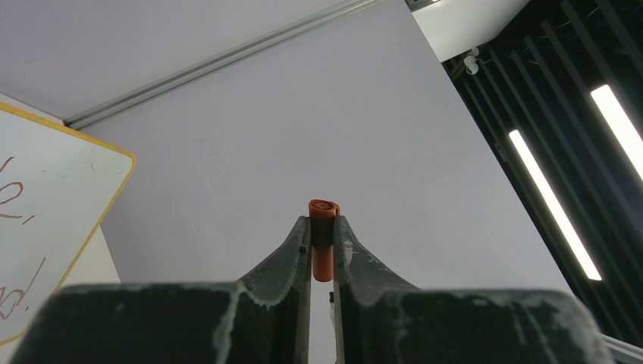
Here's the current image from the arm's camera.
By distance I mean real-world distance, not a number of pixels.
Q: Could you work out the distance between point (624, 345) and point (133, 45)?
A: Around 48.3 inches
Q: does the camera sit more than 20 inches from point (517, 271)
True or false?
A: True
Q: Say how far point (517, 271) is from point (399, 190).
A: Around 13.4 inches
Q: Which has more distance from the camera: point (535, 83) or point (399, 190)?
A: Point (535, 83)
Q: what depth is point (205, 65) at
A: Around 33.1 inches
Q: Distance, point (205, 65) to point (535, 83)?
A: Around 79.6 inches
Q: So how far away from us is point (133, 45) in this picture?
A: Around 27.2 inches
